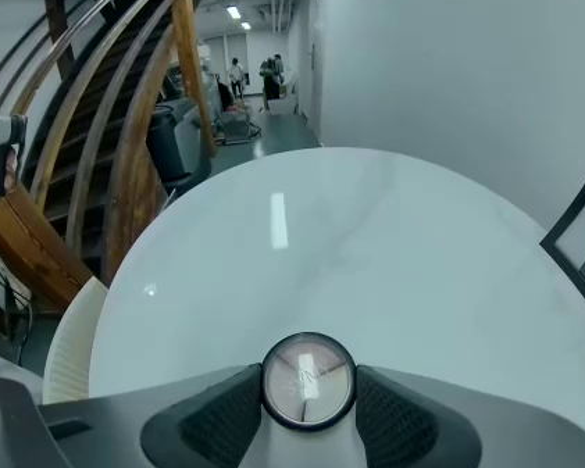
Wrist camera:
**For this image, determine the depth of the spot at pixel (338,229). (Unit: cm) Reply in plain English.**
Around 20 cm.

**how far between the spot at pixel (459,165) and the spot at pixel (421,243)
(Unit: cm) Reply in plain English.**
Around 45 cm.

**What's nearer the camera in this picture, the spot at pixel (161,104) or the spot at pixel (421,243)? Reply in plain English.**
The spot at pixel (421,243), by the look of it.

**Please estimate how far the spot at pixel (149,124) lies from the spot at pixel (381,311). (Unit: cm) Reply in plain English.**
It's about 177 cm.

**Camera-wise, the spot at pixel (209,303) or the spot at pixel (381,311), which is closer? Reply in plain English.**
Should be the spot at pixel (381,311).

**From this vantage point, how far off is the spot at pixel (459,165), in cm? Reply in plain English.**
Maybe 45 cm.

